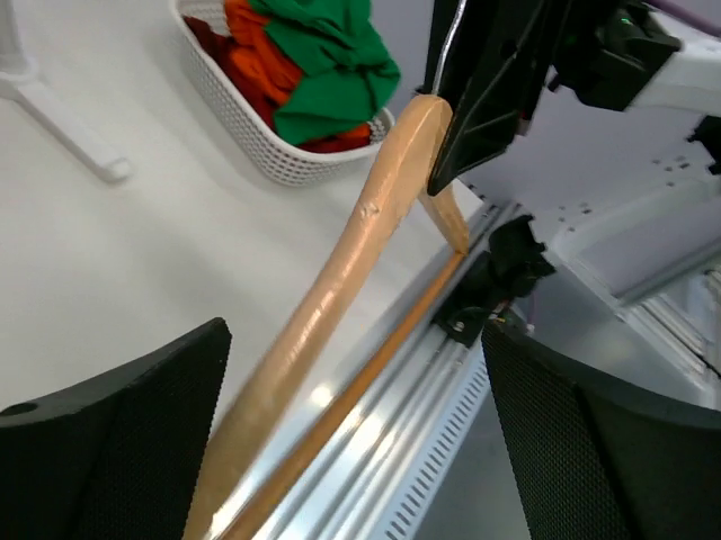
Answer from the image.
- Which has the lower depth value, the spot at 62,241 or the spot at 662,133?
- The spot at 62,241.
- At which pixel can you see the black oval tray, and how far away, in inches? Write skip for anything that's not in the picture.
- skip
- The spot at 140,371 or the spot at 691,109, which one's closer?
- The spot at 140,371.
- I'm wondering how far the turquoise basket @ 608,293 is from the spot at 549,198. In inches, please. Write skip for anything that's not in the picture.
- skip
